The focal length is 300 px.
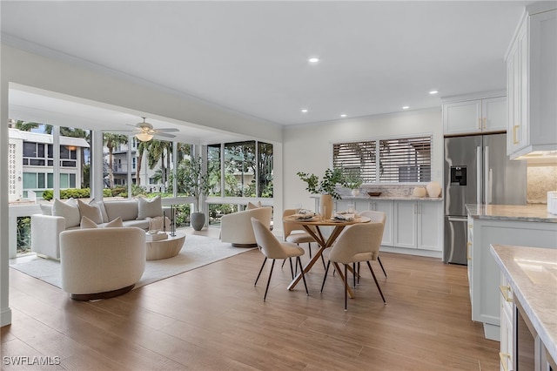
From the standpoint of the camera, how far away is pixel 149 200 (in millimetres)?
7031

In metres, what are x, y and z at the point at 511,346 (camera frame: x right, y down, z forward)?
(0.98, 0.67, 1.26)

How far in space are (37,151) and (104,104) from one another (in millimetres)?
3285

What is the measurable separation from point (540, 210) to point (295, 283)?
2.55m

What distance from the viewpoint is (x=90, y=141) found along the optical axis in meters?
6.39

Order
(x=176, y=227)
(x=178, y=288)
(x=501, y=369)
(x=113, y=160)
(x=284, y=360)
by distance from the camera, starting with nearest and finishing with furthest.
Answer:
(x=501, y=369), (x=284, y=360), (x=178, y=288), (x=113, y=160), (x=176, y=227)

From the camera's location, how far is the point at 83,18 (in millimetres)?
2410

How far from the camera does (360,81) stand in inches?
154

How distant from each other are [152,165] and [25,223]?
3.05 m

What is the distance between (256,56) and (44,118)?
4700 mm

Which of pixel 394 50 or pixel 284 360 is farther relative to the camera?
pixel 394 50

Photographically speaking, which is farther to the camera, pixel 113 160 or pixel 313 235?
pixel 113 160

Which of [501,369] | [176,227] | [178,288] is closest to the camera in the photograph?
[501,369]

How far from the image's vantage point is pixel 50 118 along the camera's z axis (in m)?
5.60

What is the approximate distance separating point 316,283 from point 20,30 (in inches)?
152

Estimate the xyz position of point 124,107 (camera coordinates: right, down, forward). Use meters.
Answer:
(-1.87, -0.95, 3.67)

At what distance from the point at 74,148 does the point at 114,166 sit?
925mm

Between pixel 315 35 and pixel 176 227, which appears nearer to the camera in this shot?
pixel 315 35

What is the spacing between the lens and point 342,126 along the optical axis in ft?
20.7

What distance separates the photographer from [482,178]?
4359mm

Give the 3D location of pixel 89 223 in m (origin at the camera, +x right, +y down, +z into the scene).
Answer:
(-2.32, 0.46, 3.69)

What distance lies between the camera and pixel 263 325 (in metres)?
2.64

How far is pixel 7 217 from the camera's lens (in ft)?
8.66
